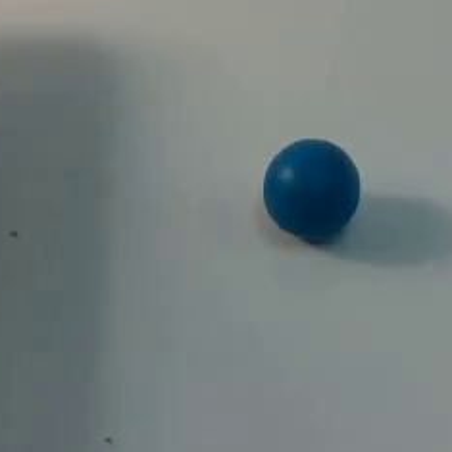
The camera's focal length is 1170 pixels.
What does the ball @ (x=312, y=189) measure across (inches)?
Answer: 1.7 inches
